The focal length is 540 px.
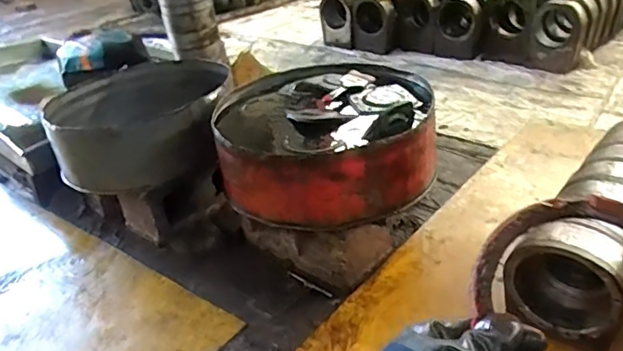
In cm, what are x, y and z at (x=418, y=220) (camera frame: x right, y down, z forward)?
(28.9, 12.3, 146.0)

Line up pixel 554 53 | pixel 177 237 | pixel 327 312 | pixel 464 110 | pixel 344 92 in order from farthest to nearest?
pixel 554 53
pixel 464 110
pixel 177 237
pixel 344 92
pixel 327 312

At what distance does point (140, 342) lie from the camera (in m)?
1.161

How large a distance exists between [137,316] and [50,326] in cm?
19.6

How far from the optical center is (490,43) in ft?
7.800

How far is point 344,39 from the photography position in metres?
2.622

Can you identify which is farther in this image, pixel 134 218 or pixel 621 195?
pixel 134 218

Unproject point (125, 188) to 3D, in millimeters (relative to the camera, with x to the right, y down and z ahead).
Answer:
(-491, 36, 1421)

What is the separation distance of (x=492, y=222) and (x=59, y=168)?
46.60 inches

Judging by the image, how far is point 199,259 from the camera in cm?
144.5

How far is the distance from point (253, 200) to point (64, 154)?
1.731ft

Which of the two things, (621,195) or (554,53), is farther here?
(554,53)

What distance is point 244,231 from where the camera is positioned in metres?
1.430

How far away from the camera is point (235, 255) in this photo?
1419 mm

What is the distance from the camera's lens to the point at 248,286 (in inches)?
54.11

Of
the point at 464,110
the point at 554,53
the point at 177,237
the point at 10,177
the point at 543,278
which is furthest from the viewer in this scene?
the point at 554,53

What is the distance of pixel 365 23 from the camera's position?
257.0 cm

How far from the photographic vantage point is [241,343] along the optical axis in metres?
1.147

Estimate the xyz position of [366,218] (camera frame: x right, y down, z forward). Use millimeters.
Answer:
(121, 95, 1187)

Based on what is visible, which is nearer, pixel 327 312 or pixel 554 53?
pixel 327 312

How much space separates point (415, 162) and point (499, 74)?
1274 mm

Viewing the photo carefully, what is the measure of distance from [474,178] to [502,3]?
112.8 centimetres

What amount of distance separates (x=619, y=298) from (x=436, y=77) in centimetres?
148.0
